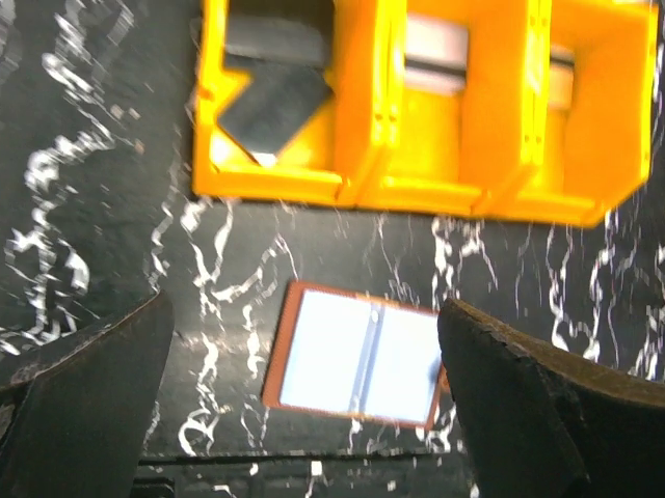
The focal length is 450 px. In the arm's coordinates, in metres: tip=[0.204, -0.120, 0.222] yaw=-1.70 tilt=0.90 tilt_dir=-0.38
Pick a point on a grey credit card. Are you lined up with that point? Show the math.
Grey credit card: at (288, 92)
Spot straight below the gripper: (224, 271)
Offset right in the picture ~ 0.049 m
Offset up in the picture ~ 0.141 m
Picture right, in the arm's axes = (cos(yaw), sin(yaw)) = (cos(-1.70), sin(-1.70)) = (-0.129, -0.992)
Picture up, in the arm's axes = (-sin(yaw), cos(yaw)) = (0.992, -0.129)
Move = offset right * picture right + offset up * picture up = 0.049 * (-0.129, -0.992) + 0.141 * (0.992, -0.129) = (0.134, -0.067) m
Target = tip + move = (0.204, -0.120) + (0.134, -0.067) = (0.338, -0.187) m
Distance to move = sqrt(0.134**2 + (-0.067)**2) = 0.150 m
Lined up (within 0.02 m)? 0.150 >= 0.02, so no
